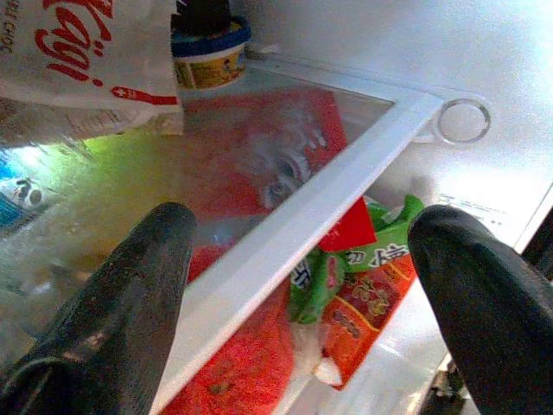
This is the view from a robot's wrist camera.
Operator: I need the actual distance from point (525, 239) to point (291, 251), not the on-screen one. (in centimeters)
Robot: 30 cm
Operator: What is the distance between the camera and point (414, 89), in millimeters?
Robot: 325 mm
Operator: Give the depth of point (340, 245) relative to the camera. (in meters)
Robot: 0.31 m
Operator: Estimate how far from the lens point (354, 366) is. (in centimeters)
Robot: 34 cm
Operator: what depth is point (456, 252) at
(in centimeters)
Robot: 8 cm
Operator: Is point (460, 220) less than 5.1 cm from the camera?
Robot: nope
